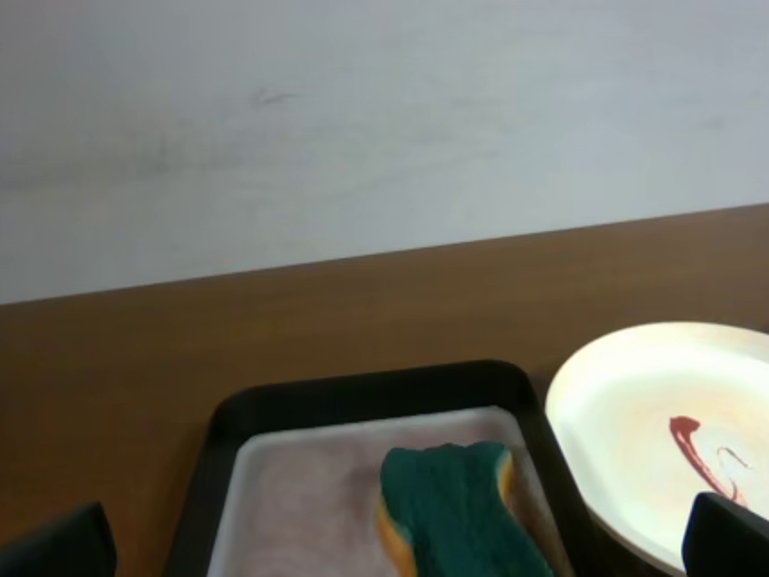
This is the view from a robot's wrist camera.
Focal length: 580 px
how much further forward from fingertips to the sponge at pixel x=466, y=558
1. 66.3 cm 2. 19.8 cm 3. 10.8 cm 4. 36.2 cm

3

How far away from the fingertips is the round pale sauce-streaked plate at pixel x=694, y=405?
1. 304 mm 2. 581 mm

1

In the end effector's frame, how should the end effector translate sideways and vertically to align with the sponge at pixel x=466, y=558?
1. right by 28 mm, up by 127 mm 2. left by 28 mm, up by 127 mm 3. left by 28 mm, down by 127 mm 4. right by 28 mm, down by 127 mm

4

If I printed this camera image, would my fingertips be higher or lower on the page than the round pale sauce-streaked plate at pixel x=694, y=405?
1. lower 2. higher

1

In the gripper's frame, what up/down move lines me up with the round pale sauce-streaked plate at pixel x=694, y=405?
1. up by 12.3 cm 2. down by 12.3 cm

2

